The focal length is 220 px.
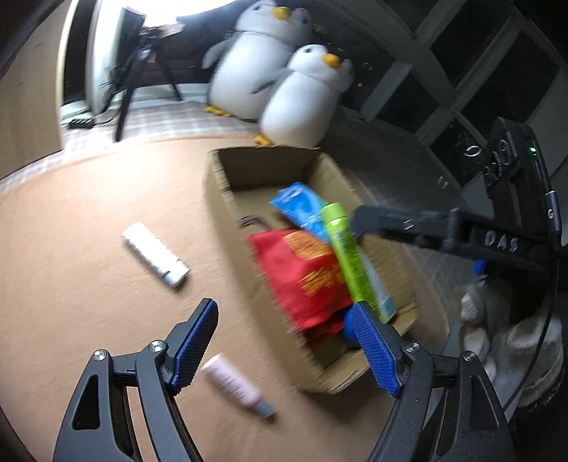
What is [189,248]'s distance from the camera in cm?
22.5

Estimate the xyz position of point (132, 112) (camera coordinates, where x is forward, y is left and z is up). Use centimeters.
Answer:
(30.6, 31.2, 26.6)

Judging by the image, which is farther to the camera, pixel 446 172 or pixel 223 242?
pixel 446 172

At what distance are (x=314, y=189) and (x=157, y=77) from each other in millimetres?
439

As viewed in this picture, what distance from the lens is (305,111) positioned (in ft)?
1.021

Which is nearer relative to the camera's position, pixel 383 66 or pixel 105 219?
pixel 105 219

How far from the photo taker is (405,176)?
0.623 meters

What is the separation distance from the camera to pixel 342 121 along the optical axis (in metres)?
0.655

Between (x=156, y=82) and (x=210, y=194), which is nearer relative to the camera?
(x=210, y=194)

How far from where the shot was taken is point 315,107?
311mm

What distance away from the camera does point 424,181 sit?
2.320 ft

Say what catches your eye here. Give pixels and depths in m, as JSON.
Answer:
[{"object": "white patterned tube", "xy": [154, 254], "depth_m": 0.196}, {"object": "box", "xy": [263, 167], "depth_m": 0.293}, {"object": "green tube", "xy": [346, 256], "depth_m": 0.215}, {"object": "small pink tube", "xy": [234, 386], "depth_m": 0.157}]

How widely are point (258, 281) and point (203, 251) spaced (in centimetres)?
9.5

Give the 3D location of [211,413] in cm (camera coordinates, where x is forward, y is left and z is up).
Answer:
(14.7, 6.8, -15.6)

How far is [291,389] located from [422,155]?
125.5 cm

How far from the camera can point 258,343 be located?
0.663 feet

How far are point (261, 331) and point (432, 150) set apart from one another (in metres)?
1.592

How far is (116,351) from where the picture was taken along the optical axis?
0.457ft
